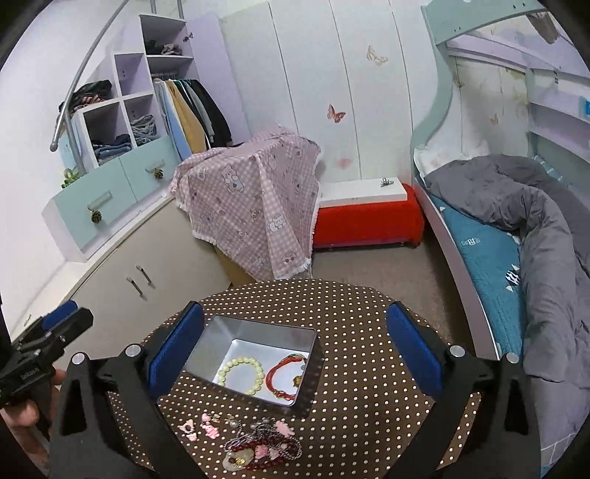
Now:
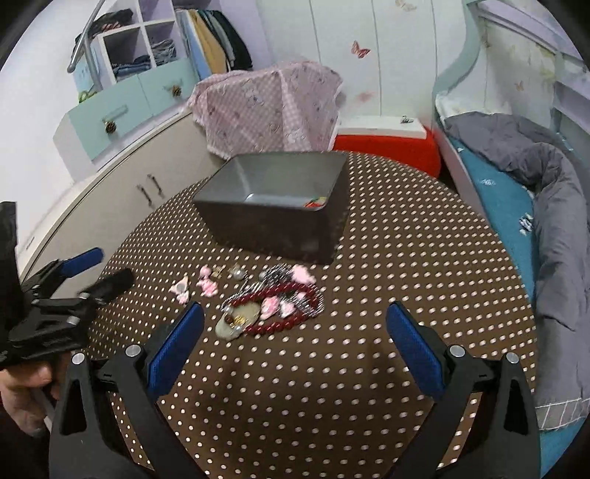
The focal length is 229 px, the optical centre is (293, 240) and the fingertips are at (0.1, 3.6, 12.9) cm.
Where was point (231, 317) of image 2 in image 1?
[233, 459]
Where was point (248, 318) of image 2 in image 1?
[246, 459]
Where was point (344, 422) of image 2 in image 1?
out of view
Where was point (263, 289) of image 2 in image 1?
[254, 440]
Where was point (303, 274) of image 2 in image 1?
[284, 428]
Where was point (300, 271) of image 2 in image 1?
[282, 426]
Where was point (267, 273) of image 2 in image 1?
[256, 427]
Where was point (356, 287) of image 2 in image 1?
[326, 436]
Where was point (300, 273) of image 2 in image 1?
[282, 428]
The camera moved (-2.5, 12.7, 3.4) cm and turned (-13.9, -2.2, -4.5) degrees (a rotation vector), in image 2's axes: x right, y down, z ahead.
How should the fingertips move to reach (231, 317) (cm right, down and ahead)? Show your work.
Match in image 1: (233, 459)
Lens distortion: too large to triangulate
Estimated depth ≈ 17.8 cm
Right of the camera ≈ -5.2 cm
Down from the camera ≈ 6.4 cm
Offset = (right, down, depth) - fingertips = (-5.2, 6.4, 17.8) - (0.1, 3.6, 12.9) = (-5.3, 2.8, 4.9) cm
If I closed now, would that point be between the fingertips? no
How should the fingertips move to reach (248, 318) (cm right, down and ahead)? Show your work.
Match in image 1: (246, 459)
Lens distortion: too large to triangulate
Estimated depth ≈ 17.9 cm
Right of the camera ≈ -3.8 cm
Down from the camera ≈ 6.5 cm
Offset = (right, down, depth) - fingertips = (-3.8, 6.5, 17.9) - (0.1, 3.6, 12.9) = (-3.9, 2.9, 5.0) cm
If I closed now, would that point be between the fingertips? no
